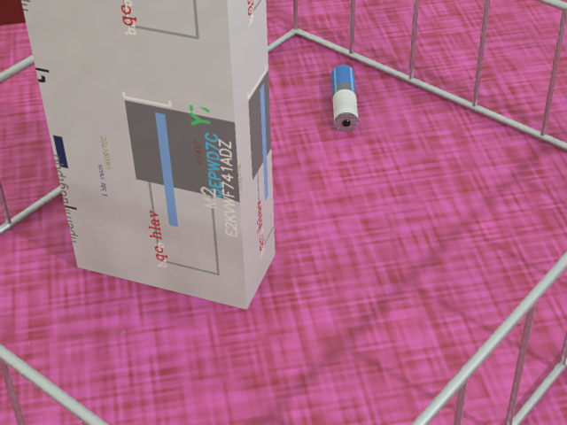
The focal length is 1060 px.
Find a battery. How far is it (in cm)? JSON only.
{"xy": [344, 98], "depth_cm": 63.3}
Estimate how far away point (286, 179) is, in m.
0.601
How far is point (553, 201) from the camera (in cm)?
58.2
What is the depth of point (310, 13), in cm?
73.2
